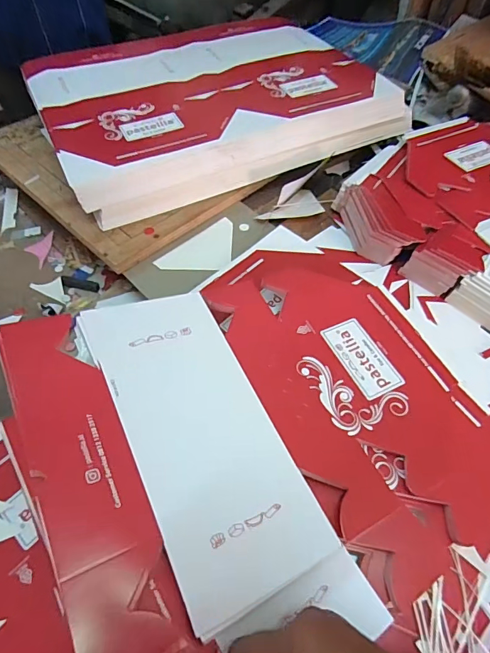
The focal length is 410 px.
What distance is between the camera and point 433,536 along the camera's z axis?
0.348m

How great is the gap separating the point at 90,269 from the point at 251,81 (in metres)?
0.418

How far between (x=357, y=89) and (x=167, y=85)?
1.042 ft

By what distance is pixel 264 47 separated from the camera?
30.05 inches

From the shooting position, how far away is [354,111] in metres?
0.649

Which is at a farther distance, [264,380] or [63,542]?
[264,380]

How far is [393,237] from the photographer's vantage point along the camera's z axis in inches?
20.25

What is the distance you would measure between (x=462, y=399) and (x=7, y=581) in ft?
1.436

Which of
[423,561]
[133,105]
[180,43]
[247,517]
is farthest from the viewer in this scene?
[180,43]

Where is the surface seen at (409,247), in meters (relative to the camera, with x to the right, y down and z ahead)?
(0.207, -0.100, 0.516)

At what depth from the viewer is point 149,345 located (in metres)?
0.378

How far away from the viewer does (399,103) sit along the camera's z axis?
0.690m

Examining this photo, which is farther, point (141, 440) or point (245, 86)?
point (245, 86)

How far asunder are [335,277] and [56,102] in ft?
1.740

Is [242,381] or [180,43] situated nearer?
[242,381]

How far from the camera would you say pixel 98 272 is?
0.597 metres

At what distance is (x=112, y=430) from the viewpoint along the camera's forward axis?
1.042 feet

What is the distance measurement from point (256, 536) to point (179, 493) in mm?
65

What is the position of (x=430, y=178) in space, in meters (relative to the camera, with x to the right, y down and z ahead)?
(0.260, -0.209, 0.577)

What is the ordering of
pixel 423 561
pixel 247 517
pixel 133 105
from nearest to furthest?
1. pixel 247 517
2. pixel 423 561
3. pixel 133 105

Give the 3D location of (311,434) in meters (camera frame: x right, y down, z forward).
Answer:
(0.060, 0.096, 0.366)

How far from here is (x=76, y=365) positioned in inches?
13.46

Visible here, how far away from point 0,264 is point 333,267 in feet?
1.600
